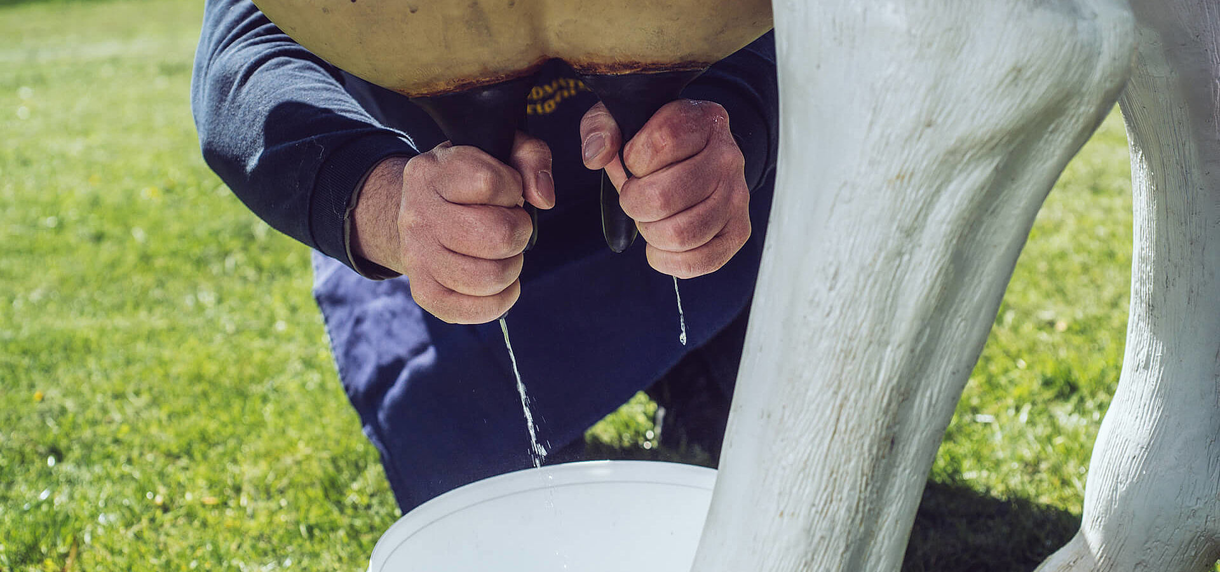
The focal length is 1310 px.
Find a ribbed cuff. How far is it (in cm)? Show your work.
Location: (344, 196)
Opposite edges: (332, 257), (365, 136)
Apparent size = sqrt((365 - 332)^2 + (257 - 136)^2) = 125 px
Real size: about 7.0 cm
Distance from the camera = focal length * real size / apparent size = 1310 * 7.0 / 125 = 73.4 cm
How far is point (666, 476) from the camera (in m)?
0.72
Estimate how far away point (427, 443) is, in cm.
90.1
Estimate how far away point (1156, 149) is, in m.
0.58
